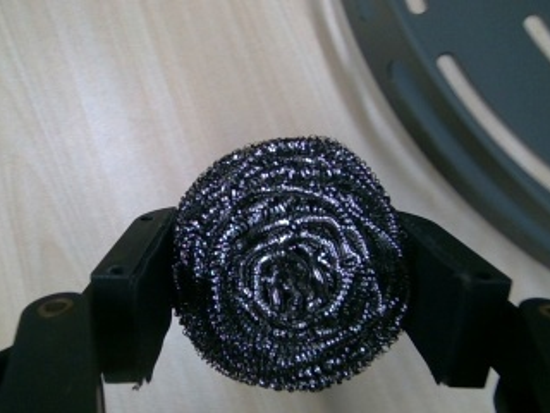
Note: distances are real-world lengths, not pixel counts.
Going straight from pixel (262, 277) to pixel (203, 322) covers 1.6 centimeters.
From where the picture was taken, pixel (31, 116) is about 16.7 centimeters away.
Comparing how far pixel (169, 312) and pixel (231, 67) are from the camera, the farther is pixel (231, 67).
